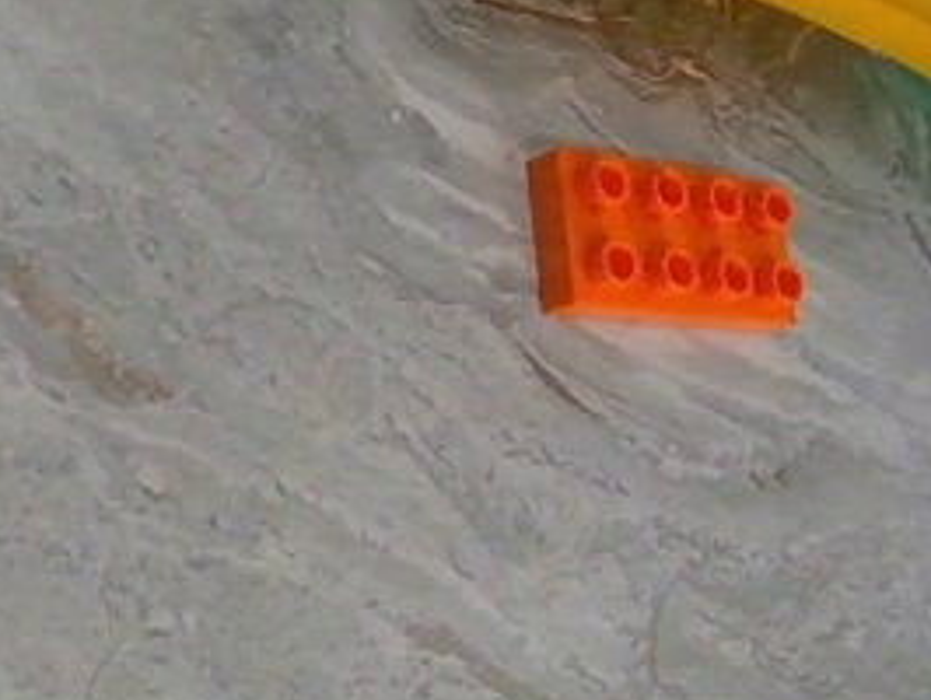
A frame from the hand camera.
**Question:** Suppose the image were accidentally flipped top-to-bottom. On which side of centre would the orange lego at pixel (642, 239) then be, left or right?
**Answer:** right

**Question:** Suppose a robot must pull the orange lego at pixel (642, 239), not push it, so it lines up with the image centre. Which side of the orange lego at pixel (642, 239) should the gripper hold, left or right?
**Answer:** left

